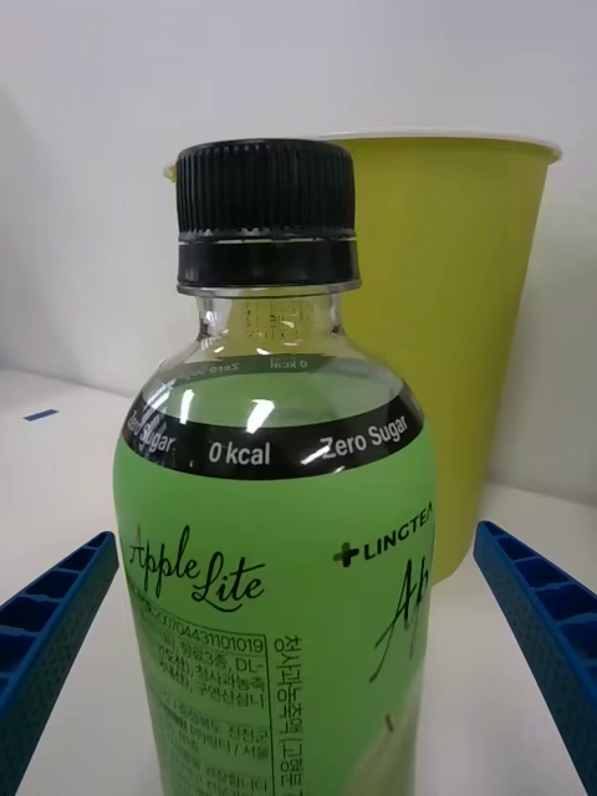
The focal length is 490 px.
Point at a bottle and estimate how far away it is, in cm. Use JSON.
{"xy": [276, 518], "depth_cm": 7.0}
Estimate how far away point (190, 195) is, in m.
0.079
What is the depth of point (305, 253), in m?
0.077
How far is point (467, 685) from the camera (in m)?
0.220
